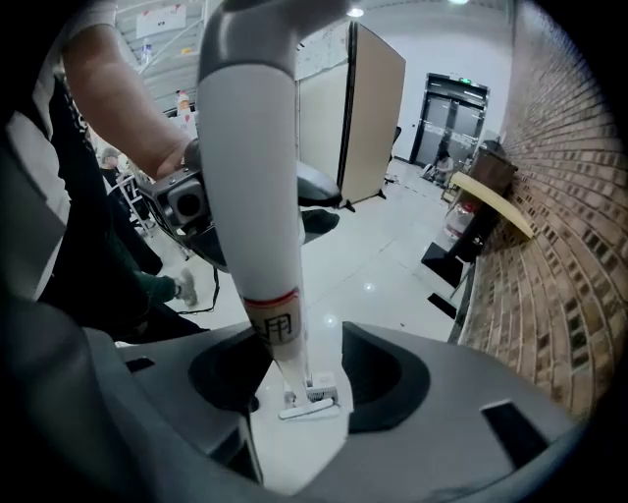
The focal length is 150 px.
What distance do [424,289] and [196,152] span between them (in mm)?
1329

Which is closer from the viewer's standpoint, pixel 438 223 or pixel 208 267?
pixel 208 267

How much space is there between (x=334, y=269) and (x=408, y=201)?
5.916ft

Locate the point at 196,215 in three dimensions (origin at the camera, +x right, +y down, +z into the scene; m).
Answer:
(-0.092, -0.028, 0.102)

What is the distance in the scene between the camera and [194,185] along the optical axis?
0.291 ft

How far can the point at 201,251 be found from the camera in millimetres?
129

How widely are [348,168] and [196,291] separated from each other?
1.68 meters

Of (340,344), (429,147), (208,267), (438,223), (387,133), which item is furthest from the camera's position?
(429,147)

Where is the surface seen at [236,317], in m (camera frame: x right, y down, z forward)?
(-0.434, 0.408, 0.792)

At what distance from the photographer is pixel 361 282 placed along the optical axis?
0.98m

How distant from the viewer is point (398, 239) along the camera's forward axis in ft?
4.34

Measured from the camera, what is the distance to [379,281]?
3.254 feet

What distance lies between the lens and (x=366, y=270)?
1.06 meters

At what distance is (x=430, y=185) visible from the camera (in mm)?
2692

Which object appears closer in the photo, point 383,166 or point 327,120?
point 327,120

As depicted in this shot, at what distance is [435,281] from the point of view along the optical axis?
97.6cm

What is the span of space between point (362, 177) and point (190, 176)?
70.17 inches
